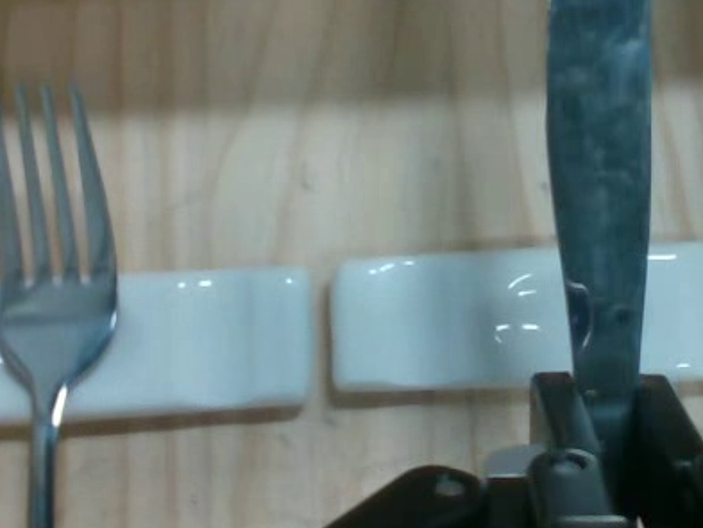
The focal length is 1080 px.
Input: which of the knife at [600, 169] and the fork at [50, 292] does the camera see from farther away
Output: fork
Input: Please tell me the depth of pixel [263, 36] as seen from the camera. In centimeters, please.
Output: 28.8
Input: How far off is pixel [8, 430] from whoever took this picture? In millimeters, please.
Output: 268
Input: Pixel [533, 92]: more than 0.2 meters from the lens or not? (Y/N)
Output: Y
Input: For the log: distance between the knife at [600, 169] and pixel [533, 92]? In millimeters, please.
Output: 115
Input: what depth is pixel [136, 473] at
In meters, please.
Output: 0.266
